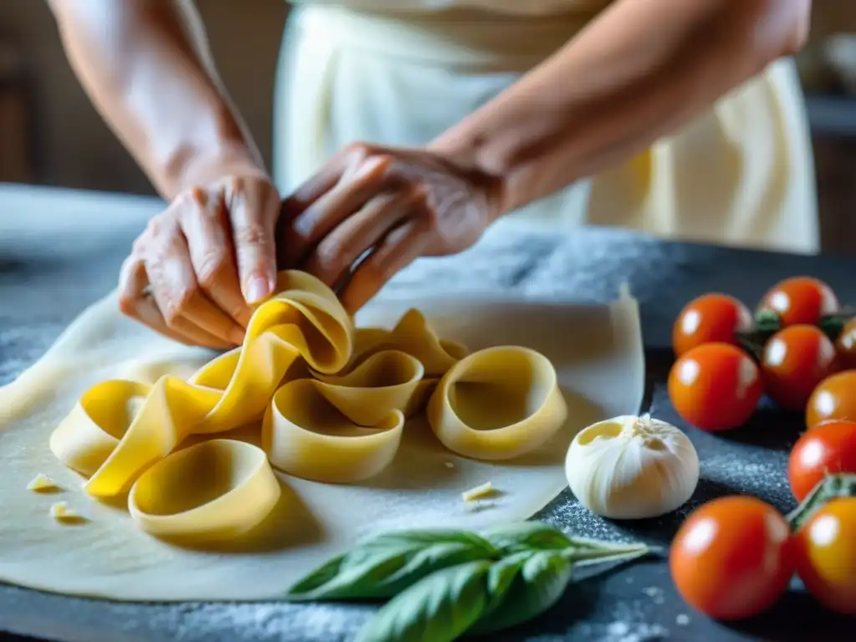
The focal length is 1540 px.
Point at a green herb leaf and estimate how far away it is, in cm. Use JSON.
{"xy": [389, 564], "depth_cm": 54.3}
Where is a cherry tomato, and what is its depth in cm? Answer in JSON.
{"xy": [732, 557], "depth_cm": 52.6}
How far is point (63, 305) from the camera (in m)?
0.81
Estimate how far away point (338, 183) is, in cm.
73.5
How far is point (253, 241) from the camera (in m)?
0.70
